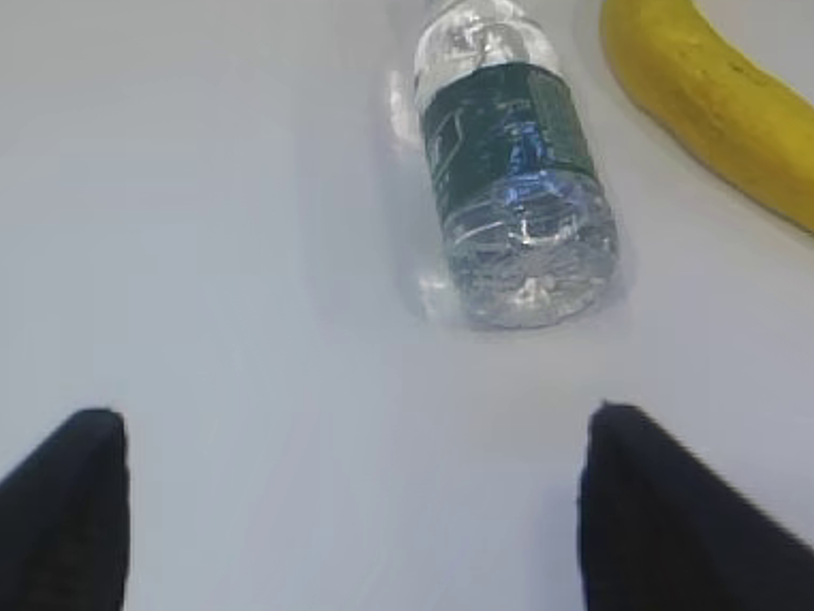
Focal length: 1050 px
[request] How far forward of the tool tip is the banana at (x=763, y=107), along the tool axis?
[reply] That'd be 28.7 centimetres.
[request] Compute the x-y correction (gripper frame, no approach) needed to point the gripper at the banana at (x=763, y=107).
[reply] The gripper should go 15.9 centimetres to the right and 3.6 centimetres down.
